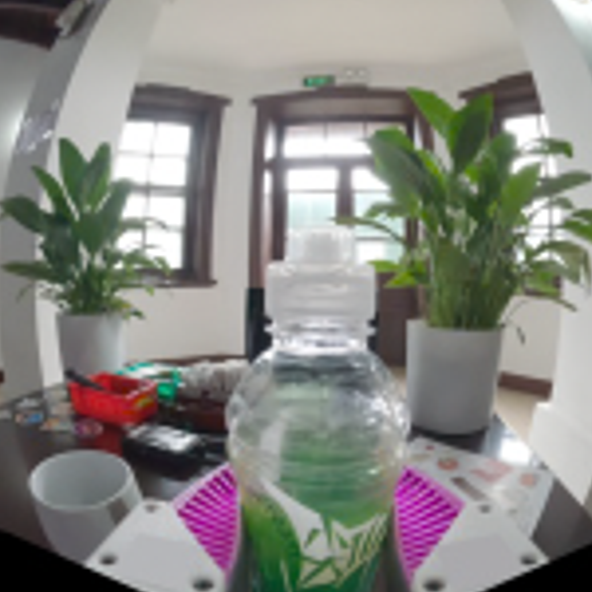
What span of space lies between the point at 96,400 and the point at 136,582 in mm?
521

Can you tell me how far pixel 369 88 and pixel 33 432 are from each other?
4.101m

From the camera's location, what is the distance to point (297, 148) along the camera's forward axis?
393.2 cm

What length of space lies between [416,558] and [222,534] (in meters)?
0.053

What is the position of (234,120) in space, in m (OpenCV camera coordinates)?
(-0.746, -2.098, 3.689)

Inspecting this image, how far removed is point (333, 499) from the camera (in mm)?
78

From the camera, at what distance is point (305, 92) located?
3.476m

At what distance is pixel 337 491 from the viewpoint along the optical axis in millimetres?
77

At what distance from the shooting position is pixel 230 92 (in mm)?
3618

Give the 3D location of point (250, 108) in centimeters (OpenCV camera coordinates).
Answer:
(-56.4, -224.6, 366.4)

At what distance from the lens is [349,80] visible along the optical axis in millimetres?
3399

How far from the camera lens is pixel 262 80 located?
3598 millimetres

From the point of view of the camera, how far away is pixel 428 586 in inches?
2.14

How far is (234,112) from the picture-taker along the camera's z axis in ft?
12.041

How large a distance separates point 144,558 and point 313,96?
4.142m

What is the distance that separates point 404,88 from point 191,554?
4.191 metres

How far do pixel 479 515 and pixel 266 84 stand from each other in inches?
174.33

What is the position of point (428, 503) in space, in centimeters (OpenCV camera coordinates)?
(4.2, 6.7, 9.1)
